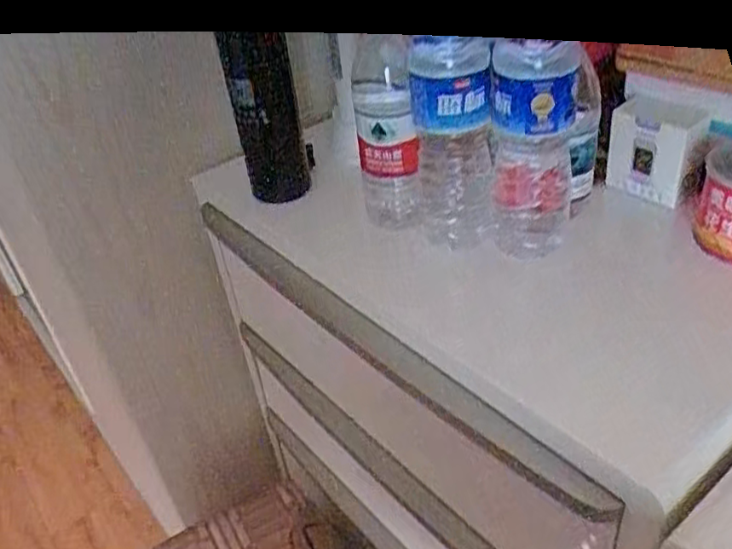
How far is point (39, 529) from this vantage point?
1.617 metres

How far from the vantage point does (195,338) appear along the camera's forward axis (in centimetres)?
97.4

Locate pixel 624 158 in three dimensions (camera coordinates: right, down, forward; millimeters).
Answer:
(229, -103, 585)

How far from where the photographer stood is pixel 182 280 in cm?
84.2

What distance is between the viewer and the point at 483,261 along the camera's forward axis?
0.587 m

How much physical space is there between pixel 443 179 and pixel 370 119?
0.241ft

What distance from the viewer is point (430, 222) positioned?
58.1 cm

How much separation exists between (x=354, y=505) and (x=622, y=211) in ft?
1.858

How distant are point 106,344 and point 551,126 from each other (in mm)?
814

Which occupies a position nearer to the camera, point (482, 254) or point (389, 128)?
point (389, 128)

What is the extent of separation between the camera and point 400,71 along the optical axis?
1.643 feet

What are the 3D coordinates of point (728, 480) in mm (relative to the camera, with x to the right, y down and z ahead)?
(212, 121, 388)

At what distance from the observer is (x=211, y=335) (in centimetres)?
95.4

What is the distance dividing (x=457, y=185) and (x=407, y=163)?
0.152 feet

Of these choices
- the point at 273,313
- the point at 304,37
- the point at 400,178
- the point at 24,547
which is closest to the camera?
the point at 304,37

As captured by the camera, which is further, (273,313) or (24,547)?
(24,547)

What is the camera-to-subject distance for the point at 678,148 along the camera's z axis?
54.4 centimetres

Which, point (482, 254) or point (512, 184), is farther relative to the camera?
point (482, 254)

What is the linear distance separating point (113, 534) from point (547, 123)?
5.007 ft

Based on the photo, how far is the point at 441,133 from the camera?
48.3cm

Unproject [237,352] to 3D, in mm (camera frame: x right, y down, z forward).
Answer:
(-185, 112, 952)

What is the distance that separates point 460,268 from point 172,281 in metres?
0.414

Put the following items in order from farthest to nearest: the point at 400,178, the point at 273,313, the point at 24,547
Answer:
1. the point at 24,547
2. the point at 273,313
3. the point at 400,178
